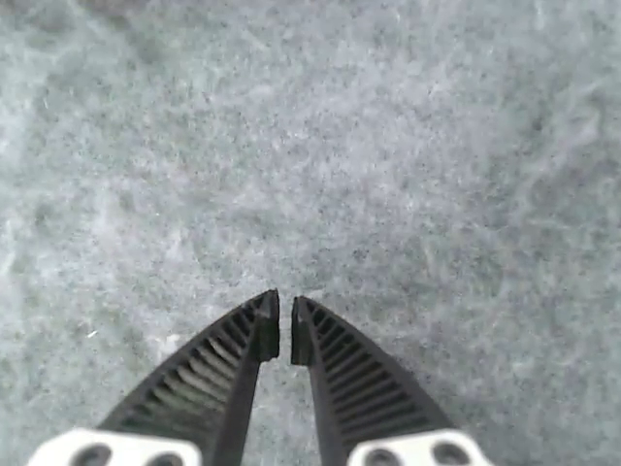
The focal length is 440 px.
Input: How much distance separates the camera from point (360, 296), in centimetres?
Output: I'd estimate 14.4 cm.
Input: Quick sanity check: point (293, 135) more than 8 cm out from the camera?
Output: Yes
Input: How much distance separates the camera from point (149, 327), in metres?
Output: It's 0.145 m away.
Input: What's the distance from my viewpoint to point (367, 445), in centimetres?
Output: Close to 7.4 cm.
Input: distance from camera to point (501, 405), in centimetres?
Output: 13.5 cm, roughly.
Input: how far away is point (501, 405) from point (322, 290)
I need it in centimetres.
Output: About 6.5 cm.
